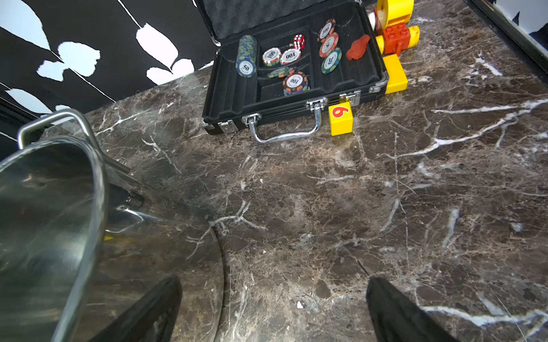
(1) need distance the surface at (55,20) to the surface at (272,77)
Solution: 19.1 inches.
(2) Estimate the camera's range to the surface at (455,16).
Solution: 11.6 inches.
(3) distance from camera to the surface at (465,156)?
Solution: 8.6 inches.
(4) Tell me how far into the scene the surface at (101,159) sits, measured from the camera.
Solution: 5.6 inches.
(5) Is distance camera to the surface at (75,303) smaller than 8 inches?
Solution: Yes.
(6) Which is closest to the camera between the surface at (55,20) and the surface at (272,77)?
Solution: The surface at (272,77).
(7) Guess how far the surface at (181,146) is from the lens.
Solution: 14.3 inches.
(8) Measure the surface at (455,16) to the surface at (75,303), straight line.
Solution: 20.2 inches.
